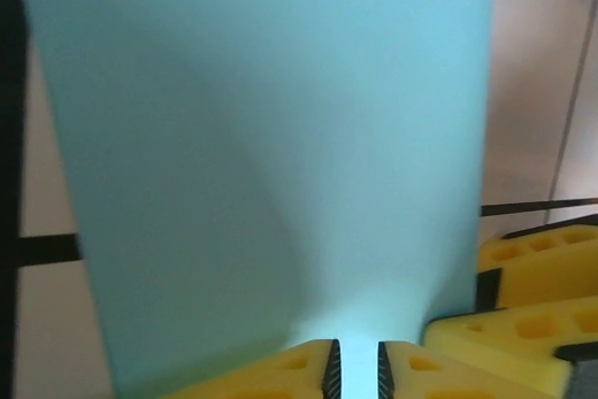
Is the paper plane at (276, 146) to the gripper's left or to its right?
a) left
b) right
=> a
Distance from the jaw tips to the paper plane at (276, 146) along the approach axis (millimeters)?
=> 10 mm
